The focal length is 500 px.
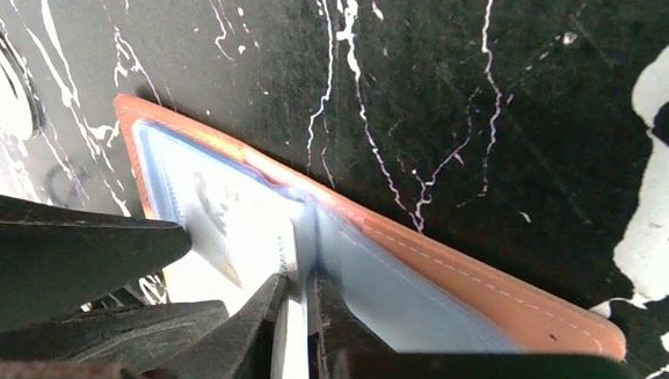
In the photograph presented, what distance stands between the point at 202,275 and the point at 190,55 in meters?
0.09

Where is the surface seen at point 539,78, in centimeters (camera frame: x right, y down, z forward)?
(3.2, -1.7, 8.0)

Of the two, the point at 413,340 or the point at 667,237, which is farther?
the point at 413,340

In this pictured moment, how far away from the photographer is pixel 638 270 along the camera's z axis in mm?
86

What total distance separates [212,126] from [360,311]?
68mm

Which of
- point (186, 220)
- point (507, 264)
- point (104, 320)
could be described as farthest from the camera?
point (186, 220)

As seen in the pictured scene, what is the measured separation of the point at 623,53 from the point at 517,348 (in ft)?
0.22

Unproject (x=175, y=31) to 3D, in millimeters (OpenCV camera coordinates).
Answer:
(-42, -41, 134)

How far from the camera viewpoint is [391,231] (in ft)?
0.39

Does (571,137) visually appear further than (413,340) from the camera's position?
No

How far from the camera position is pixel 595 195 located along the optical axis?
8.4 centimetres

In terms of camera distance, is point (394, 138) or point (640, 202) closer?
point (640, 202)

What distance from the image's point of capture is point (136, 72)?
158 mm

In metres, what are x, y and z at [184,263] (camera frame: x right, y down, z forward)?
(-0.061, 0.030, 0.200)

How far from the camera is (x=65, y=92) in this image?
0.665 feet

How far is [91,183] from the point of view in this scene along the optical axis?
243 millimetres

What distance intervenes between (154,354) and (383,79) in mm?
99

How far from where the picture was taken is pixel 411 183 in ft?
0.36

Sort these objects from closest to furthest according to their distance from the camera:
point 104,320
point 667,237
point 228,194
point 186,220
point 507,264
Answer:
point 667,237 < point 507,264 < point 104,320 < point 228,194 < point 186,220

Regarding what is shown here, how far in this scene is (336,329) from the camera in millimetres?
95

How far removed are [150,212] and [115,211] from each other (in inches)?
2.28

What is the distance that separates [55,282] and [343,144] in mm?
102

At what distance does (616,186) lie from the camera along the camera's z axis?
81 millimetres
